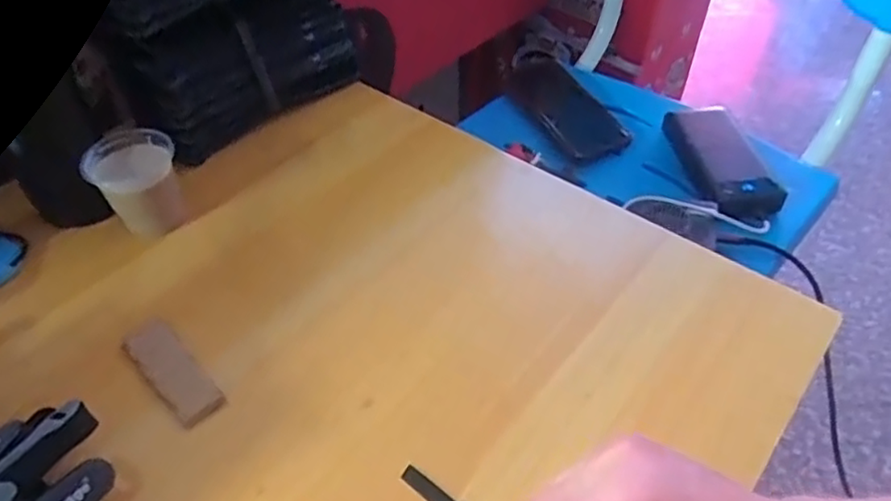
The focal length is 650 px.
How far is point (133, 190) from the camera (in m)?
0.499
